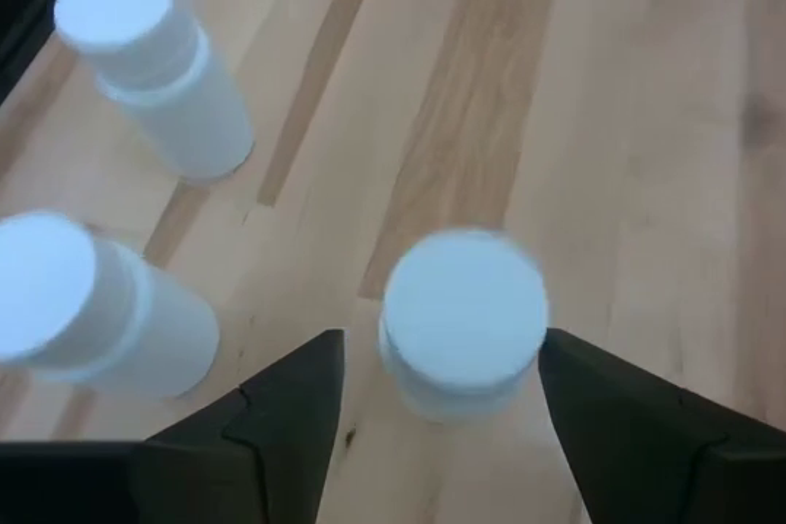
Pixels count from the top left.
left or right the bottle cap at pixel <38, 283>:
left
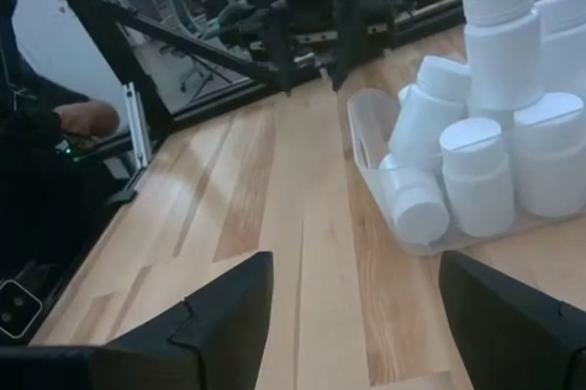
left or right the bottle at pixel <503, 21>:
right
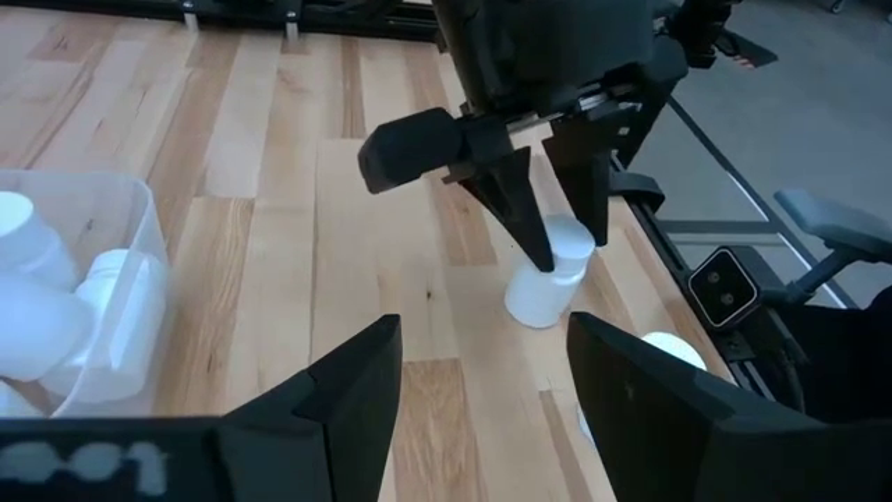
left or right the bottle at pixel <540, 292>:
right
